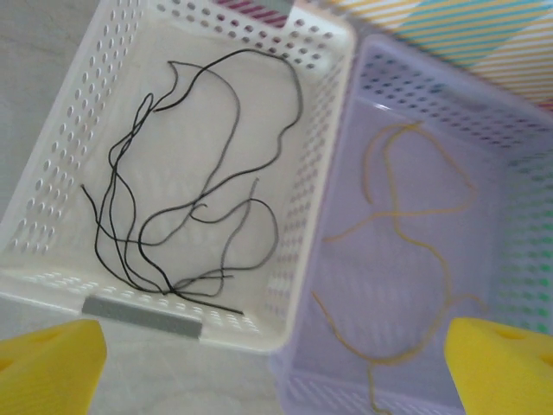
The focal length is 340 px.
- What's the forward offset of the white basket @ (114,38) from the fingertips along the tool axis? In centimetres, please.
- 25.5 centimetres along the approach axis.
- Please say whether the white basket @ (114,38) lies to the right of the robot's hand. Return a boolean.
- False
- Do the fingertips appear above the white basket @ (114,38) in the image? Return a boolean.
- False.
